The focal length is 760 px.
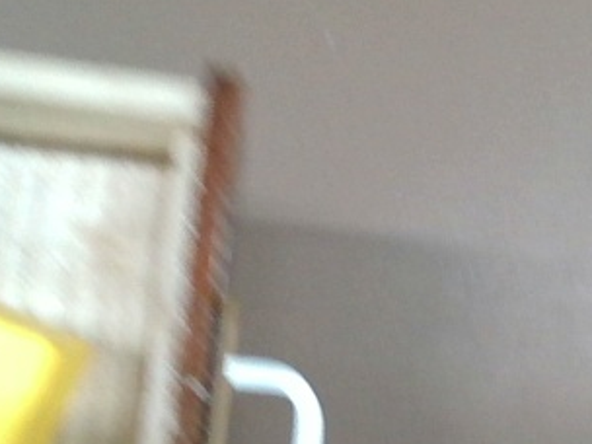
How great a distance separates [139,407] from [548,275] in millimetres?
228

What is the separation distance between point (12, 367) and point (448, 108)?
0.846 ft

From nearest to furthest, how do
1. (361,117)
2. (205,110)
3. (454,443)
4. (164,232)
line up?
(205,110) → (164,232) → (454,443) → (361,117)

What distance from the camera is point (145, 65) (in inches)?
16.26

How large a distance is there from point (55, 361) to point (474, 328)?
22.0cm

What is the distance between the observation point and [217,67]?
41.1cm

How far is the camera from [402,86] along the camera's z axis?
0.407 m

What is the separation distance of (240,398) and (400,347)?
0.085 meters

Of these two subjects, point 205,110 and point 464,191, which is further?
point 464,191

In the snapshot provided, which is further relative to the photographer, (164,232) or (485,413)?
(485,413)

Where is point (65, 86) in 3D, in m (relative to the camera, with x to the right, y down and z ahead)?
(-0.066, -0.039, 0.240)

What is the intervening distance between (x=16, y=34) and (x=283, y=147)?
14.4 centimetres

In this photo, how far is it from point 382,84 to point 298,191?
0.073m

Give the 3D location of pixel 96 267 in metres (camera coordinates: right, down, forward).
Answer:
(-0.067, 0.016, 0.269)

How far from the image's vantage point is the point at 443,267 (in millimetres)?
391

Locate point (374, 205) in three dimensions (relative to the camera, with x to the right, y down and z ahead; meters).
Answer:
(0.042, -0.008, 0.397)

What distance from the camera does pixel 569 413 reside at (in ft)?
1.231

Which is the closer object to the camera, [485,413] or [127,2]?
[485,413]

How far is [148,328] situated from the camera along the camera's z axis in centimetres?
26.5

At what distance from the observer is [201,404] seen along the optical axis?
0.666 feet

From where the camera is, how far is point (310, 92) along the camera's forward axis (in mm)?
408

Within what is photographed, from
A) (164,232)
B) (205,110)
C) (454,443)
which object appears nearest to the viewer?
(205,110)

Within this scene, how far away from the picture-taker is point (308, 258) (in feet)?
1.292
